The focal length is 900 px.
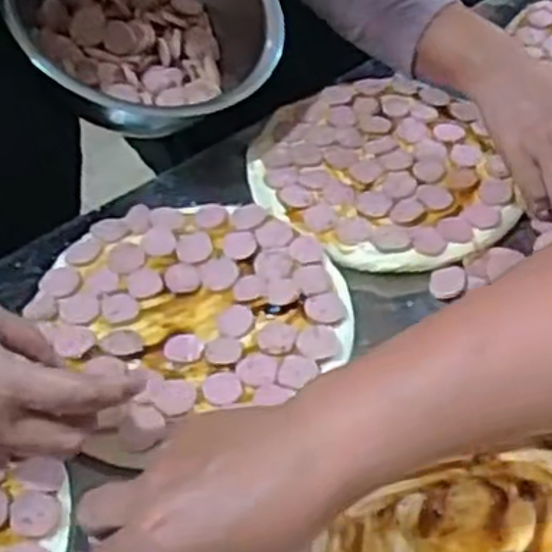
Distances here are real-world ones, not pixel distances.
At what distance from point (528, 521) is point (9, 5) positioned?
44.9 cm

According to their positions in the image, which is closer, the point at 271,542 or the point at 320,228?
the point at 271,542

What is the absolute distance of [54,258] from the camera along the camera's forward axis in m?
0.628

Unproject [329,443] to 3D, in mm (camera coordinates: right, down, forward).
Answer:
(22, 69, 369)

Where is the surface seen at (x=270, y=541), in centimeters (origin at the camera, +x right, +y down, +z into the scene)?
(-0.2, 11.2, 38.0)

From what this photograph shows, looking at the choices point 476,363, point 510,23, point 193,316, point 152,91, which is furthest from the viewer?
point 510,23

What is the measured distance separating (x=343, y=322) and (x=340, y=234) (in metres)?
0.081

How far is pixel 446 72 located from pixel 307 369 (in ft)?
0.837

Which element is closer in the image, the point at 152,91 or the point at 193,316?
the point at 193,316

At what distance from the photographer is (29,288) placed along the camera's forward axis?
2.050ft

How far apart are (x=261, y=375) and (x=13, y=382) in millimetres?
159

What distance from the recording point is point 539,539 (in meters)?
0.445

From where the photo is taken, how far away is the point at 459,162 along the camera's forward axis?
666 mm

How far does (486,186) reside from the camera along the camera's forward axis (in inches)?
25.53

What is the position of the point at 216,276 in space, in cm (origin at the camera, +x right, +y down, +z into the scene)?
(-3.8, 0.0, 59.3)

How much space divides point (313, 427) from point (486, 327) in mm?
84

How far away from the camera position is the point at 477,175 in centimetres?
65.8

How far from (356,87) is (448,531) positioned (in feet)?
1.297

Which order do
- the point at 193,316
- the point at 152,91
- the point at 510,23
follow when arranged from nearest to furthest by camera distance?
the point at 193,316, the point at 152,91, the point at 510,23

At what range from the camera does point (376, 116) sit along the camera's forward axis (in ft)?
2.307

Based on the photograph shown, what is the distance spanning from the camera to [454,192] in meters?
0.645

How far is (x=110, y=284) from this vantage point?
0.591 m

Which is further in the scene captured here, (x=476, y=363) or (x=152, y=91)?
(x=152, y=91)
